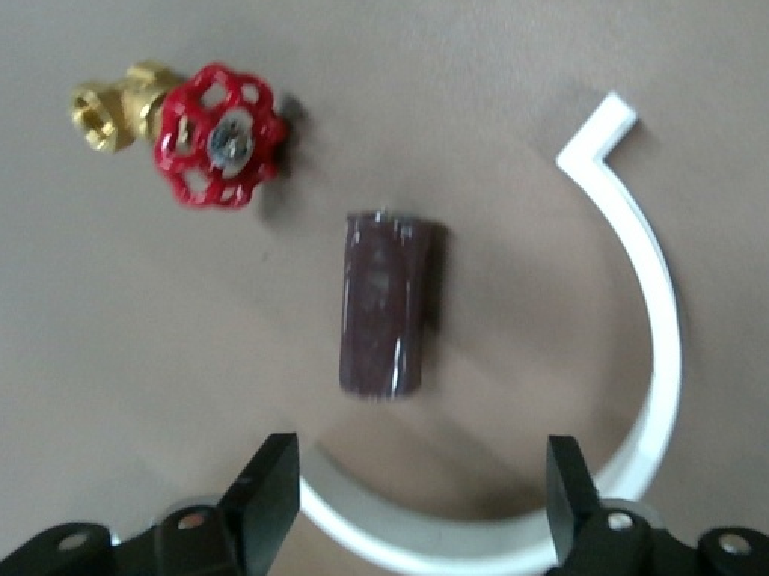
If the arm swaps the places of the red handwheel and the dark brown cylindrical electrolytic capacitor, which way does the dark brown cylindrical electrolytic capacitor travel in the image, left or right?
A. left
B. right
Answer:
A. left
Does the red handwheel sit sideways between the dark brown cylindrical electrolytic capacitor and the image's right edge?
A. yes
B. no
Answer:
B. no
